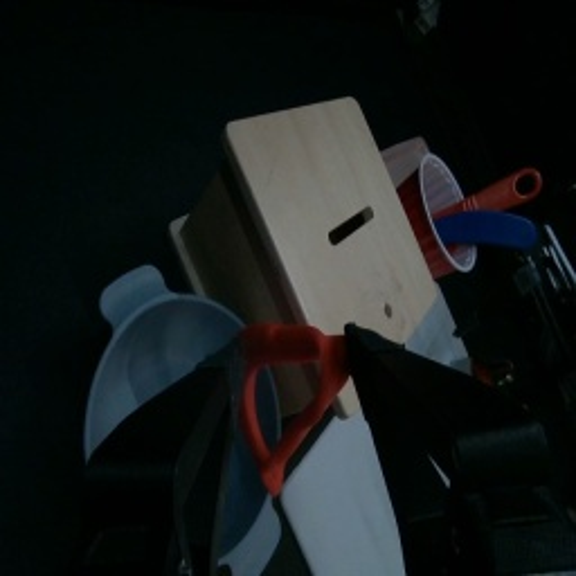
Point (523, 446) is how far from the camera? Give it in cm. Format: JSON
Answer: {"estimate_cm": 7.2}
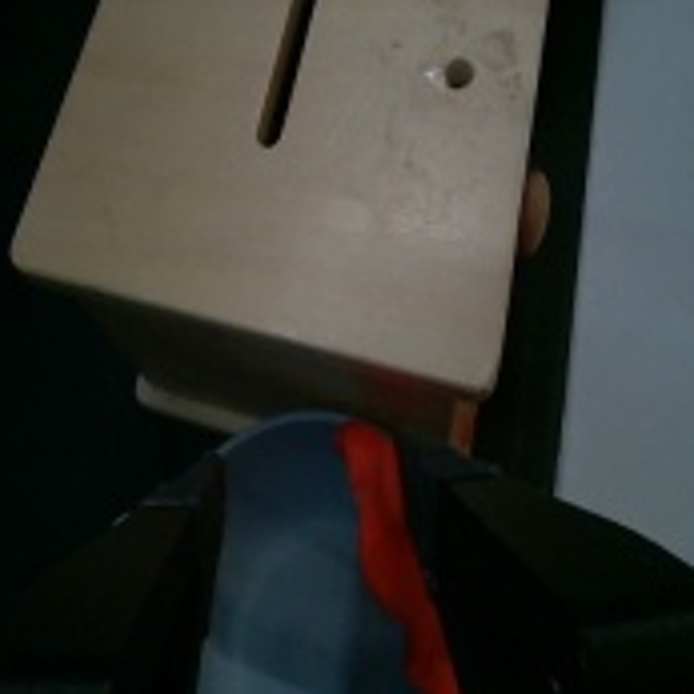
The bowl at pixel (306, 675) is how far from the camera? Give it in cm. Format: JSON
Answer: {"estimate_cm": 24.7}
